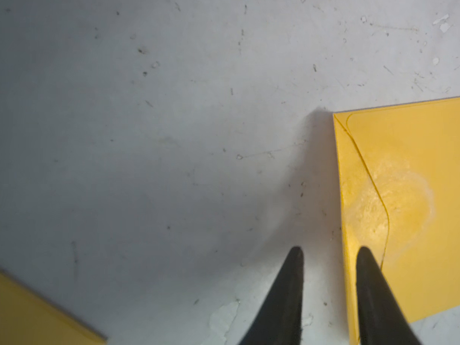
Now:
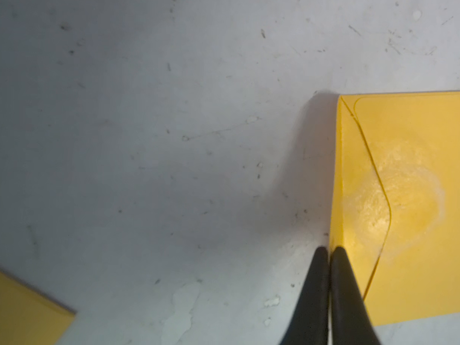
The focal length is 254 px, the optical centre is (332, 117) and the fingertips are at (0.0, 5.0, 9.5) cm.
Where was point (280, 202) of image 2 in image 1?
[319, 219]
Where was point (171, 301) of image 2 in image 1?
[208, 323]
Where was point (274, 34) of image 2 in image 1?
[324, 69]
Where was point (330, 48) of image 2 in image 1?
[368, 83]
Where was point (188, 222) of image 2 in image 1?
[233, 239]
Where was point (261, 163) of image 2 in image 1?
[305, 182]
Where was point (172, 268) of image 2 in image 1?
[212, 288]
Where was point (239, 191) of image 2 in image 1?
[282, 209]
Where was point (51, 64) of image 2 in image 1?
[124, 83]
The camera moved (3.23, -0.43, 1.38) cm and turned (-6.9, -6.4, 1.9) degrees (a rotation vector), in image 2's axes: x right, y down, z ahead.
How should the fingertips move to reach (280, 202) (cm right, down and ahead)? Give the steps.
Match in image 1: (319, 219)
Lens distortion: small
Corrected for the turn = (319, 219) rotated by (6.9, 6.4, -1.9) degrees = (350, 185)
Shift in x = 350 - 280 = 70 px
Pixels from centre = 350 - 332 = 18 px
Depth = (focal length × move right - pixels from centre × move ahead) / shift = (254 × 3.23 - 18 × 1.38) / 70 = (820.42 - 24.84) / 70 = 795.58 / 70 = 11.4 cm
Right of the camera ≈ -2.4 cm
Down from the camera ≈ 3.6 cm
Offset = (right, down, depth) - fingertips = (-2.4, 3.6, 11.4) - (0.0, 5.0, 9.5) = (-2.4, -1.4, 1.9) cm
Between the fingers? no
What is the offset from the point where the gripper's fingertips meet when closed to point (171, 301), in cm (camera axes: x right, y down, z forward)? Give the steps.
Match in image 1: (208, 323)
Lens distortion: small
Corrected for the turn = (208, 323) rotated by (6.9, 6.4, -1.9) degrees = (255, 272)
Shift in x = 255 - 171 = 84 px
Pixels from centre = 255 - 332 = -77 px
Depth = (focal length × move right - pixels from centre × move ahead) / shift = (254 × 3.23 - (-77) × 1.38) / 84 = (820.42 - (-106.26)) / 84 = 926.68 / 84 = 11.0 cm
Right of the camera ≈ -7.0 cm
Down from the camera ≈ 7.5 cm
Offset = (right, down, depth) - fingertips = (-7.0, 7.5, 11.0) - (0.0, 5.0, 9.5) = (-7.0, 2.5, 1.5) cm
Between the fingers? no
